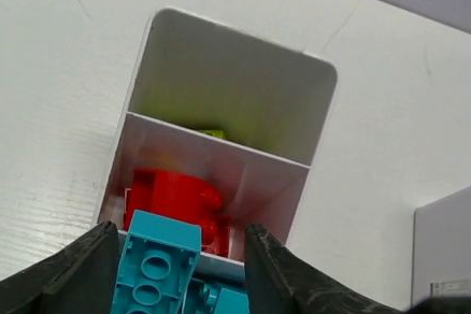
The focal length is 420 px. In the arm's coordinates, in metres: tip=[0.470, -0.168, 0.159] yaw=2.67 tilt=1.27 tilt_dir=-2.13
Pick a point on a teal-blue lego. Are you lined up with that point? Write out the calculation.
Teal-blue lego: at (161, 251)
Spot straight below the gripper: (164, 250)
Error right in the image ≈ -0.001 m
Error up in the image ≈ 0.000 m
Image right, in the arm's axes = (cos(yaw), sin(yaw)) = (cos(2.67), sin(2.67)) = (-0.891, 0.454)
Image up, in the arm's axes = (-sin(yaw), cos(yaw)) = (-0.454, -0.891)
Move = error right · image right + error up · image up = -0.001 · (-0.891, 0.454) + 0.000 · (-0.454, -0.891) = (0.001, 0.000) m
Goal = tip + move = (0.470, -0.168) + (0.001, 0.000) = (0.471, -0.168) m
Distance to move = √(0.001² + 0.000²) = 0.001 m
Lined up (within 0.02 m)? 0.001 < 0.02, so yes
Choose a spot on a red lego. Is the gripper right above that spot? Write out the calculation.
Red lego: at (183, 197)
Spot straight below the gripper: (164, 250)
Error right in the image ≈ 0.011 m
Error up in the image ≈ 0.031 m
Image right, in the arm's axes = (cos(yaw), sin(yaw)) = (cos(2.67), sin(2.67)) = (-0.891, 0.454)
Image up, in the arm's axes = (-sin(yaw), cos(yaw)) = (-0.454, -0.891)
Move = error right · image right + error up · image up = 0.011 · (-0.891, 0.454) + 0.031 · (-0.454, -0.891) = (-0.024, -0.023) m
Goal = tip + move = (0.470, -0.168) + (-0.024, -0.023) = (0.446, -0.191) m
Distance to move = √((-0.024)² + (-0.023)²) = 0.033 m
Lined up (within 0.02 m)? 0.033 ≥ 0.02, so no
